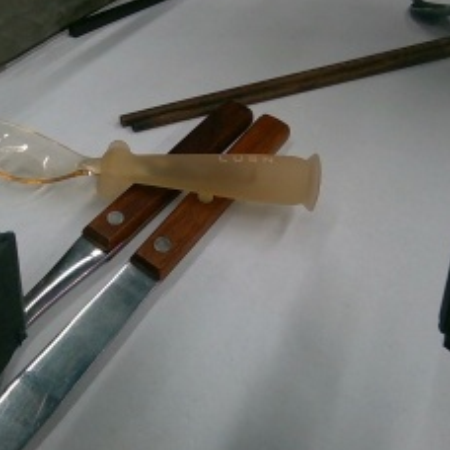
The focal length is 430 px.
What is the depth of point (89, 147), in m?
0.186
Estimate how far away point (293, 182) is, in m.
0.148
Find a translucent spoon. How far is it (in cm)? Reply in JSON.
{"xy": [20, 154], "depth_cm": 15.9}
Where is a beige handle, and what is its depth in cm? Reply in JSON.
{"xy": [265, 178], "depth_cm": 14.9}
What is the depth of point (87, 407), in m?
0.120
